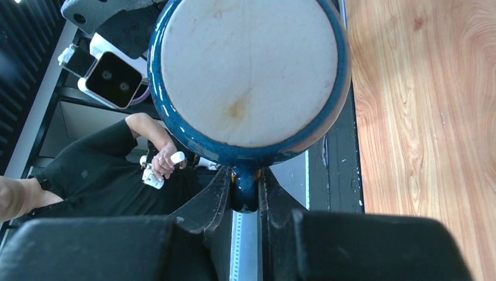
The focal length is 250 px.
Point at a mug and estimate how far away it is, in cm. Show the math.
Location: (250, 57)
Endpoints: (155, 106), (342, 106)
Size in pixels = 342 - 155 = 187 px
True size ≈ 6.7 cm
Distance from the camera = focal length · true size / size in pixels = 250 · 6.7 / 187 = 9.0 cm
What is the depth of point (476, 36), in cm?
24.8
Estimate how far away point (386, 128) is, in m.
0.33
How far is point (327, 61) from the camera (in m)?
0.09
